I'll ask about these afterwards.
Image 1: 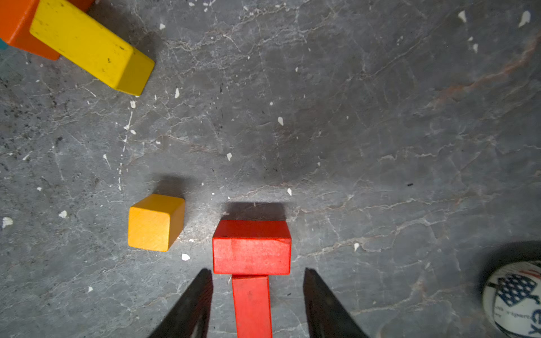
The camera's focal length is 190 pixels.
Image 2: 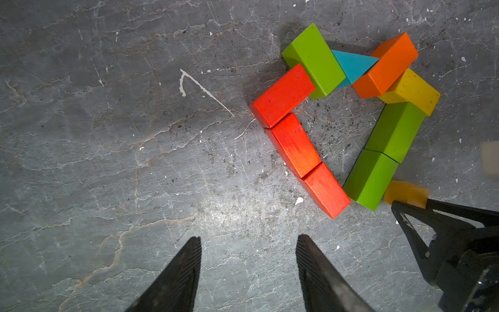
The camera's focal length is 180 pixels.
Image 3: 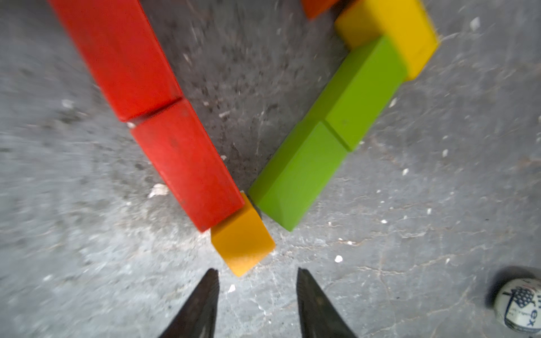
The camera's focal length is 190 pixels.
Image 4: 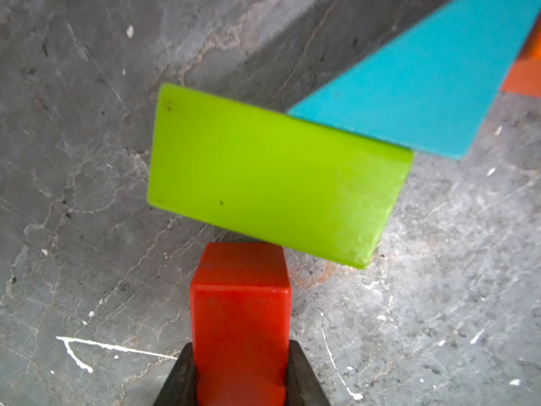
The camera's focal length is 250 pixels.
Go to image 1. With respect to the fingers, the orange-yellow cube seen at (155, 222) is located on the left.
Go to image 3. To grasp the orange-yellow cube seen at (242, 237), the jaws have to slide left.
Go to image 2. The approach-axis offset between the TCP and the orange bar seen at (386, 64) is 13.9 cm.
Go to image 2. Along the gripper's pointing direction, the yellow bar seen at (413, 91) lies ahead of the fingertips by 13.9 cm.
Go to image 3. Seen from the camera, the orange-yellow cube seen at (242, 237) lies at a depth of 10.7 cm.
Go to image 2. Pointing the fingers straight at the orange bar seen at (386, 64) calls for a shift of 14.4 cm to the right and 8.1 cm up.
